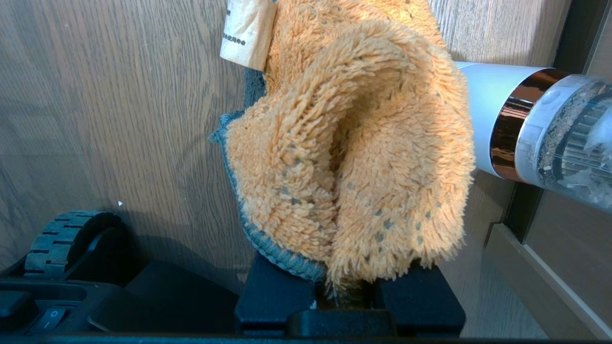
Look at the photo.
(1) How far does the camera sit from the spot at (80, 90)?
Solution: ~39.7 cm
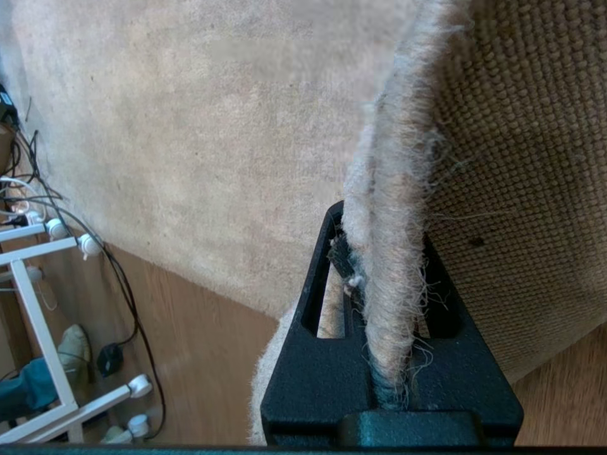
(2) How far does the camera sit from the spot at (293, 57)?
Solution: ~40.2 cm
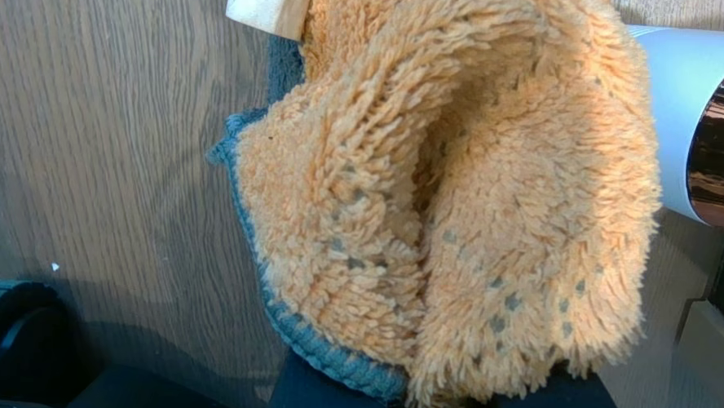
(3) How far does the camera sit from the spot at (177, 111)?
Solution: ~40.9 cm
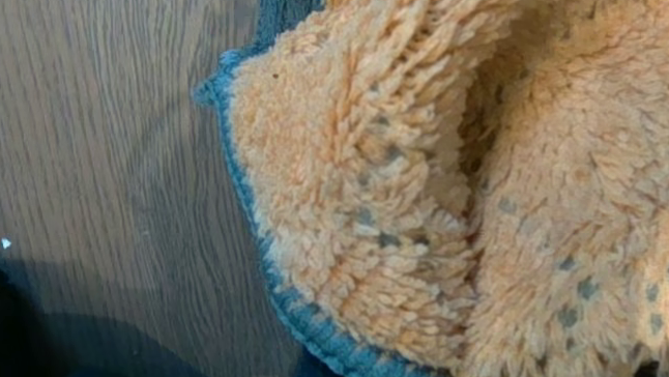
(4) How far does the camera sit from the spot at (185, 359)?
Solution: ~52.6 cm
